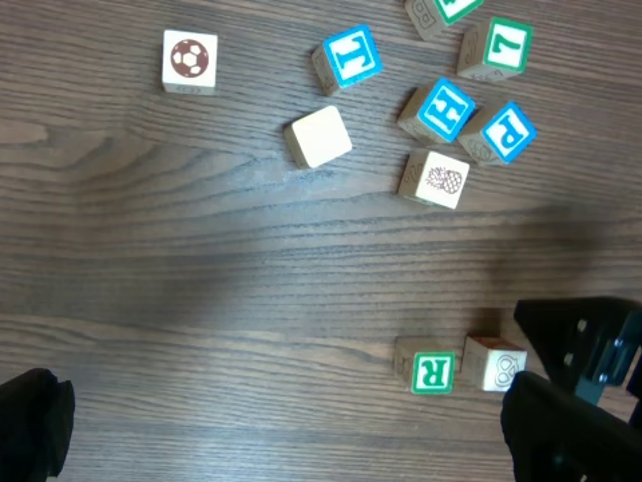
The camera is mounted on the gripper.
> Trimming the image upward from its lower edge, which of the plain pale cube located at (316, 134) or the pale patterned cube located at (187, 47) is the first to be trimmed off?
the plain pale cube
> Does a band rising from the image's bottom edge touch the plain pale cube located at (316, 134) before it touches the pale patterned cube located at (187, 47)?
yes
